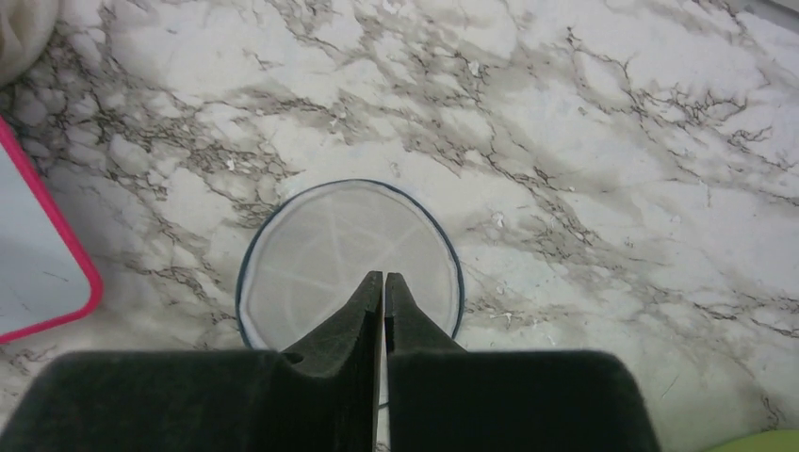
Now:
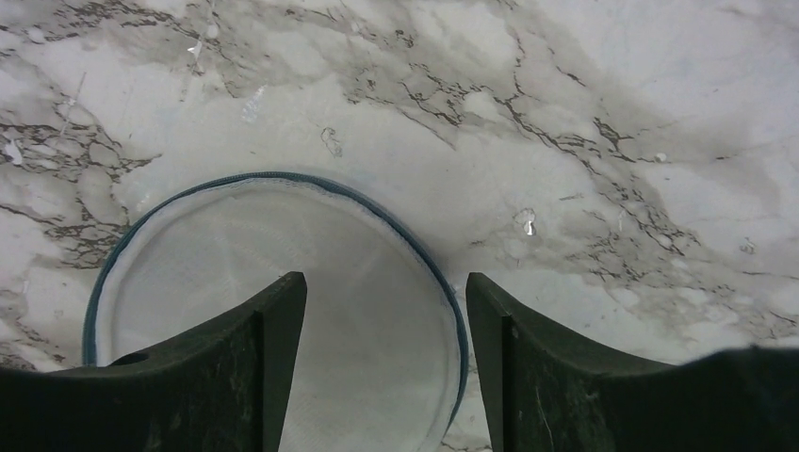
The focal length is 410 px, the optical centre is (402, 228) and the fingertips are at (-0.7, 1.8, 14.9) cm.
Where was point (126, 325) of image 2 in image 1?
[266, 262]
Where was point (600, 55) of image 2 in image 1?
[534, 136]
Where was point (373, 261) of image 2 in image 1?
[412, 231]
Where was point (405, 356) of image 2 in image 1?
[426, 292]
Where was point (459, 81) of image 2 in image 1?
[462, 144]
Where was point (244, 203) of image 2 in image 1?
[347, 193]
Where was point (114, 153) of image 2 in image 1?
[281, 168]
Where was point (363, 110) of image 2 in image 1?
[412, 155]
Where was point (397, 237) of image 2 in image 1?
[427, 219]
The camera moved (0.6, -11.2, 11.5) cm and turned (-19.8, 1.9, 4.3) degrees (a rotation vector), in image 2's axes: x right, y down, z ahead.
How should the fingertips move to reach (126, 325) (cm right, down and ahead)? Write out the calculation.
Same point in image 1: (266, 262)
Lens distortion: small
With the camera's turn undone = (266, 262) rotated by (19.8, -1.9, -4.3) degrees = (244, 129)
Shift in y = 129 - 325 = -196 px
Pixels from centre = 129 - 228 = -99 px
Depth = (focal length · move down - pixels from centre · move ahead) / shift = (410 · (-11.2) - (-99) · 11.5) / (-196) = (-4592 - (-1138.5)) / (-196) = -3453.5 / (-196) = 17.6 cm
Right of the camera ≈ -12.0 cm
Down from the camera ≈ 4.2 cm
From the fingertips = (right, down, depth) - fingertips = (-12.0, 4.2, 17.6) - (-0.7, 1.8, 14.9) = (-11.3, 2.4, 2.7) cm
Between the fingers? no
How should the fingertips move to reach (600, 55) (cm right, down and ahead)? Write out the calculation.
Same point in image 1: (534, 136)
Lens distortion: small
With the camera's turn undone = (534, 136) rotated by (19.8, -1.9, -4.3) degrees = (525, -42)
Shift in y = -42 - 55 = -97 px
Pixels from centre = -42 - 228 = -270 px
Depth = (focal length · move down - pixels from centre · move ahead) / shift = (410 · (-11.2) - (-270) · 11.5) / (-97) = (-4592 - (-3105)) / (-97) = -1487 / (-97) = 15.3 cm
Right of the camera = (x - centre x) · depth / focal length = (600 - 402) · 15.3 / 410 = 7.4 cm
Down from the camera = (y - centre y) · depth / focal length = (55 - 228) · 15.3 / 410 = -6.5 cm
From the fingertips = (right, down, depth) - fingertips = (7.4, -6.5, 15.3) - (-0.7, 1.8, 14.9) = (8.1, -8.3, 0.4) cm
Between the fingers? no
